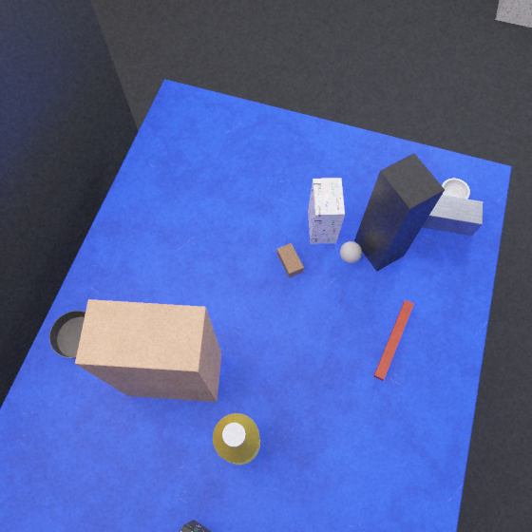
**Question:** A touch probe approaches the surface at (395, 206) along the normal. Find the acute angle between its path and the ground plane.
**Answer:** 0 deg

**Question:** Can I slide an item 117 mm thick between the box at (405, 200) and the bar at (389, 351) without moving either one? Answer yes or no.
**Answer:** no

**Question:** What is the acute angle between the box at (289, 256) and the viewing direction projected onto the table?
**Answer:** 24 deg

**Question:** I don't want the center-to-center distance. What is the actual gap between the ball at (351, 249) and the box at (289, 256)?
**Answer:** 72 mm

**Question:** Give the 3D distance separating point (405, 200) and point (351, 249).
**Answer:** 204 mm

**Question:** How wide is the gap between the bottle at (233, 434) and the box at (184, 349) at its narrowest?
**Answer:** 43 mm

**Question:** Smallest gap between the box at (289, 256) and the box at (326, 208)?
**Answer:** 37 mm

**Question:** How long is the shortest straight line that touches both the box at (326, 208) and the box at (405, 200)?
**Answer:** 34 mm

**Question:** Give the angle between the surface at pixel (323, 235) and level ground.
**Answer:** 90 deg

